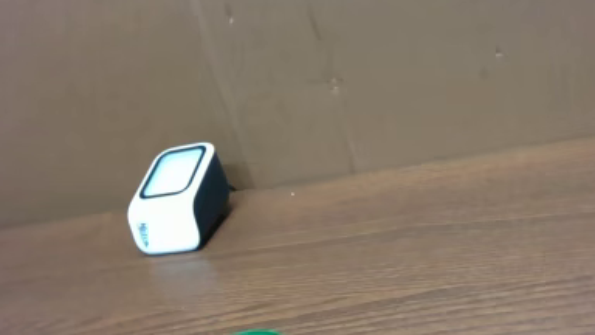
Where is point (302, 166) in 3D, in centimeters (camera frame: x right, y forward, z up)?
(0.9, 68.4, 0.0)

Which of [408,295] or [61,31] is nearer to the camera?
[408,295]

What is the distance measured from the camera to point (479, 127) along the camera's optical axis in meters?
0.589

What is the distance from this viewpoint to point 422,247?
0.457 m

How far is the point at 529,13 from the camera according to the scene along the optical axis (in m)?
0.522

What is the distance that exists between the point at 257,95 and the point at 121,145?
0.237 m

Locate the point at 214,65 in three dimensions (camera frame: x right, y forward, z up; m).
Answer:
(-0.104, 0.661, 0.129)

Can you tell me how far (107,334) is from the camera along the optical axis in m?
0.485

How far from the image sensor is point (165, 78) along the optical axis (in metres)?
0.689

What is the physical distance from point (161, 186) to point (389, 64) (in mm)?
306

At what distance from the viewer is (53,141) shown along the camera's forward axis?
0.798 m

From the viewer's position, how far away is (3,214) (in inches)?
35.61

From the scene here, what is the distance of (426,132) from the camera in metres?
0.612

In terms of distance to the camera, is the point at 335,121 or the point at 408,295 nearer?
the point at 408,295

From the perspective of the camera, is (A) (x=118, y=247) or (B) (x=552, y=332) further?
(A) (x=118, y=247)

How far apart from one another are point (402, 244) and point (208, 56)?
0.353m

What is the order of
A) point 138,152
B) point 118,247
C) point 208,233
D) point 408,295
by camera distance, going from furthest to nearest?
point 138,152
point 118,247
point 208,233
point 408,295

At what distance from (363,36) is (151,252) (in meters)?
0.354

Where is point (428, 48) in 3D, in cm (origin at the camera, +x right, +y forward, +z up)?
(15.0, 57.0, 13.5)

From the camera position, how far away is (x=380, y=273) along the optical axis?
439 mm

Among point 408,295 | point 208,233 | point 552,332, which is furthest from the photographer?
point 208,233

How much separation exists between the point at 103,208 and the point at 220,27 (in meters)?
0.373

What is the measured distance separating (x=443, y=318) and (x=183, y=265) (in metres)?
0.311
